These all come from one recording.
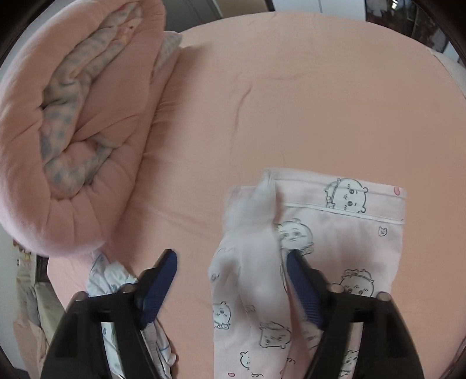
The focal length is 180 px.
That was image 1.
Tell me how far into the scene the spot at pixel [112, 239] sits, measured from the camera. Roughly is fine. 28 centimetres.
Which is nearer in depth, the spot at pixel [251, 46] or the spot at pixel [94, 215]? The spot at pixel [94, 215].
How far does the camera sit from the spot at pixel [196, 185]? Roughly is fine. 26 centimetres.
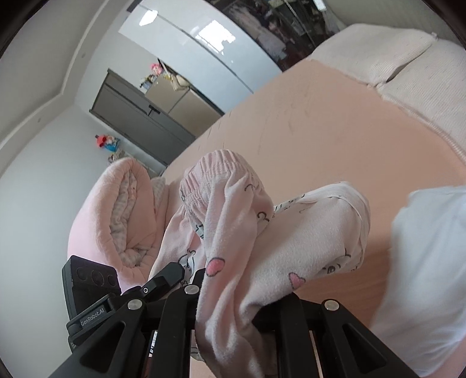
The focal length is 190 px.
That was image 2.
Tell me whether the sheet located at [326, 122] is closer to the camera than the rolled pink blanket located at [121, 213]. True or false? True.
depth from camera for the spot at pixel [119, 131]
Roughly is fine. 192 centimetres.
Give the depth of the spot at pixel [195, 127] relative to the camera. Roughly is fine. 178 centimetres.
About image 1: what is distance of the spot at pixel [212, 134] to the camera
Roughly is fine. 28 centimetres.
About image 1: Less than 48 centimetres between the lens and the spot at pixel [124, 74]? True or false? True.
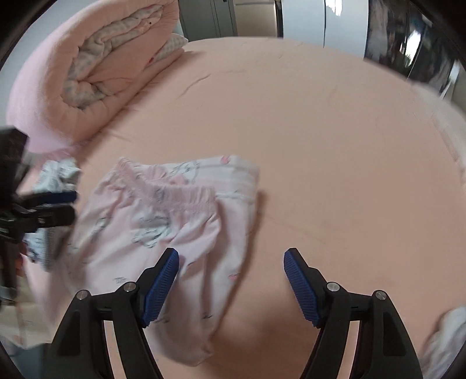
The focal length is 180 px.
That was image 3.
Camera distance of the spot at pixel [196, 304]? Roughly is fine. 12 centimetres.
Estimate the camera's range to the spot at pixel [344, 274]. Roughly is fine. 13 centimetres.
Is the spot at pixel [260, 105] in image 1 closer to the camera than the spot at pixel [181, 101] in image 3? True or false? True.
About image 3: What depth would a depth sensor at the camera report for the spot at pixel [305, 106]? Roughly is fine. 26 centimetres.
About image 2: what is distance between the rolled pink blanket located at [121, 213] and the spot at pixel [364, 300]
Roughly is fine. 76 centimetres.
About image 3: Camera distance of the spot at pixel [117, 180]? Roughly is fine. 18 centimetres.
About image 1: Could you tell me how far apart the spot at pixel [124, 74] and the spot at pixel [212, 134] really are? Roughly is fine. 21 centimetres.
